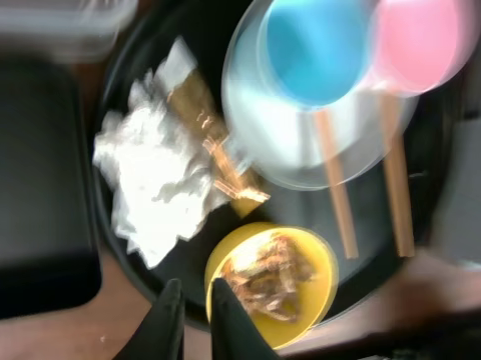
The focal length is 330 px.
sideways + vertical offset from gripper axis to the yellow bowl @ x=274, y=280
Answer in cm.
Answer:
right by 7 cm; down by 15 cm
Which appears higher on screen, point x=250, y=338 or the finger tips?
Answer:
the finger tips
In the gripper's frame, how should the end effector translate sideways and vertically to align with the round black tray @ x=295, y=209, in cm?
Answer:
right by 10 cm; down by 10 cm
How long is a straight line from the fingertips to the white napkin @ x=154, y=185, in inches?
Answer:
approx. 6 in
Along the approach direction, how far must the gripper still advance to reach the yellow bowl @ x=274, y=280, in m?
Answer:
approx. 0.16 m
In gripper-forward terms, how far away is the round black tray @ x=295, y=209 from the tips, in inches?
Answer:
approx. 8 in
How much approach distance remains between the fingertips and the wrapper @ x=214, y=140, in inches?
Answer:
approx. 7 in
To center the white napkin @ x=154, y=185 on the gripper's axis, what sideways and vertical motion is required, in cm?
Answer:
left by 3 cm; down by 4 cm
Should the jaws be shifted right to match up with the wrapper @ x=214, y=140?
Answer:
yes
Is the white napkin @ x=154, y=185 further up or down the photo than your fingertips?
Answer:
up
